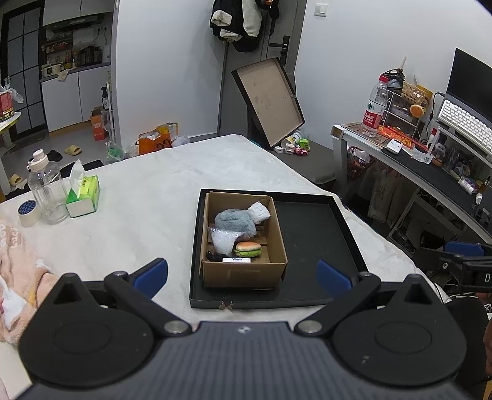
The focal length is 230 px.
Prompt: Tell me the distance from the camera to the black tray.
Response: In this image, the depth of the black tray is roughly 0.625 metres.

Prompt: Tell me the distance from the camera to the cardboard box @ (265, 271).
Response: In this image, the depth of the cardboard box @ (265, 271) is roughly 0.400 metres.

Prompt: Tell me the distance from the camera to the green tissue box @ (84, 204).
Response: In this image, the depth of the green tissue box @ (84, 204) is roughly 0.562 metres.

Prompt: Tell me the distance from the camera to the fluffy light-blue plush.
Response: In this image, the depth of the fluffy light-blue plush is roughly 0.499 metres.

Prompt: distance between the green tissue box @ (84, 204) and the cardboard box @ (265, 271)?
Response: The direct distance between the green tissue box @ (84, 204) and the cardboard box @ (265, 271) works out to 0.549 metres.

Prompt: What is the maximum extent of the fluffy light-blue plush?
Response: The actual length of the fluffy light-blue plush is close to 0.092 metres.

